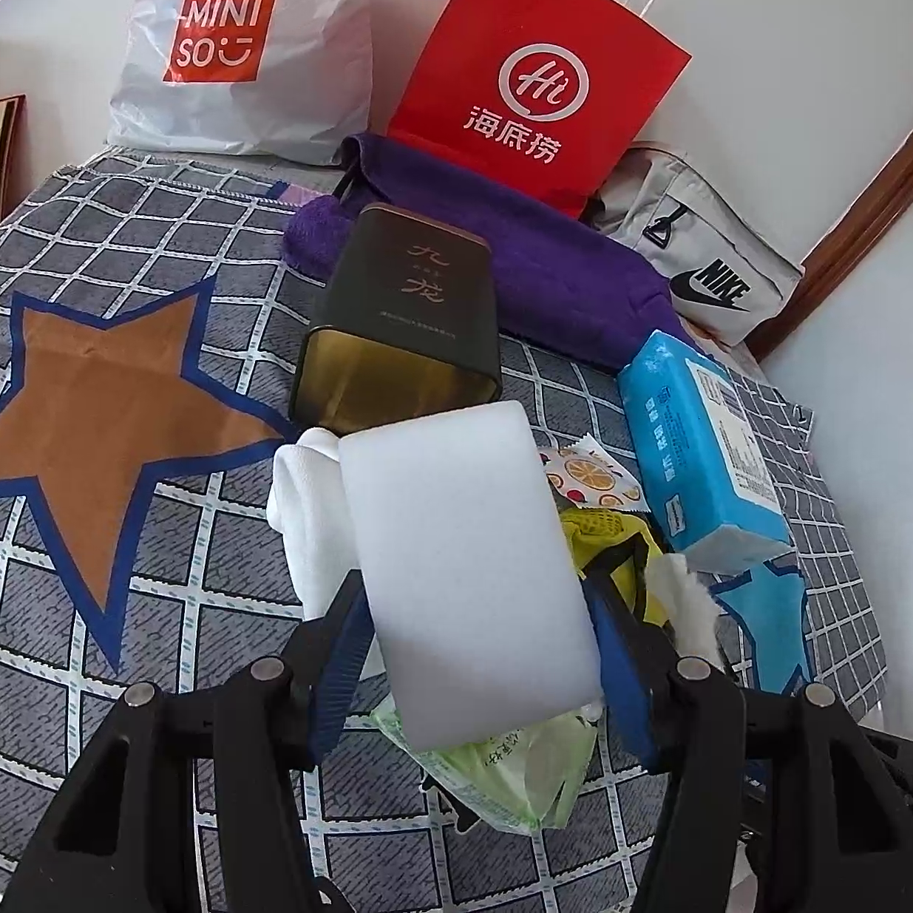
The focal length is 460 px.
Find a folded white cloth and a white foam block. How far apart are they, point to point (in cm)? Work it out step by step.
Folded white cloth: at (307, 514), depth ≈ 11.9 cm
White foam block: at (463, 566), depth ≈ 10.1 cm
Offset across the image ≈ 4.4 cm
Depth offset = 11.9 − 10.1 = 1.8 cm
Total distance = √(offset across the image² + depth offset²) = √(4.4² + 1.8²) = 4.8 cm
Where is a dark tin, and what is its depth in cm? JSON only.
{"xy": [402, 321], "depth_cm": 16.6}
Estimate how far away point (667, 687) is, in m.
0.068
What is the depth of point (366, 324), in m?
0.157
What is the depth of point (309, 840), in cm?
10.4
